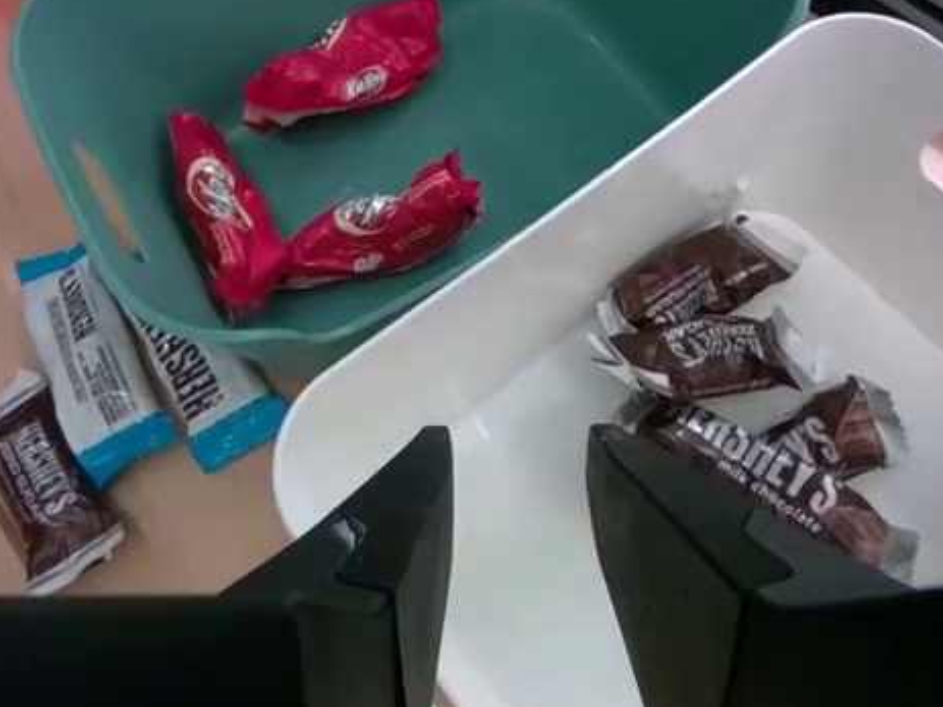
How would the fingertips need to move, in mm along the camera axes x right, y down, z forward, to reach the red candy bar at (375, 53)? Give x, y, z. -47, -129, 139
